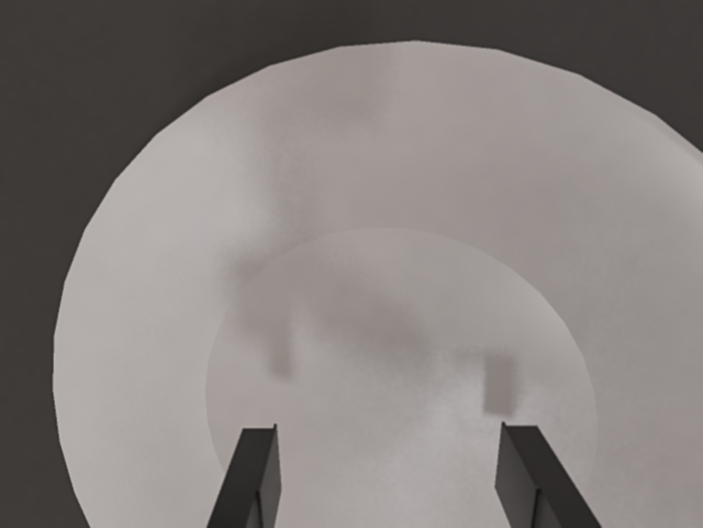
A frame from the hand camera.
> What translation, sideways and vertical only, points the jaws at the plate seen at [391, 297]? I need it in centimetres.
0.3 cm to the right; 3.7 cm up
> What translation, sideways and vertical only, points the jaws at the surface at [196, 20]? I need it in centimetres.
6.6 cm to the left; 12.9 cm up
> What translation, sideways and vertical only, points the jaws at the surface at [478, 3]? I need it in centimetres.
2.8 cm to the right; 13.0 cm up
> How far forward until the jaws are level with the plate seen at [391, 297]? I need it in centimetres.
3.5 cm
